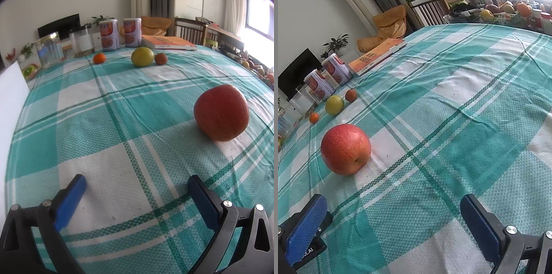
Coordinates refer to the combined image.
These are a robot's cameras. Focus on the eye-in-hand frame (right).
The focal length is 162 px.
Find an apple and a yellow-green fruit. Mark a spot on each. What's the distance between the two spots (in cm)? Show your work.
Apple: at (345, 152), depth ≈ 18.4 cm
Yellow-green fruit: at (334, 105), depth ≈ 36.7 cm
Difference across the image ≈ 14.1 cm
Depth difference = 36.7 - 18.4 = 18.3 cm
Total distance = sqrt(difference across the image^2 + depth difference^2) = sqrt(14.1^2 + 18.3^2) = 23.1 cm
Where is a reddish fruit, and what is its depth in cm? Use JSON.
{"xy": [351, 94], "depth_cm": 37.8}
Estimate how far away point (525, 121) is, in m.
0.130
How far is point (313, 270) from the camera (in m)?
0.149
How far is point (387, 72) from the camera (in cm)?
38.8
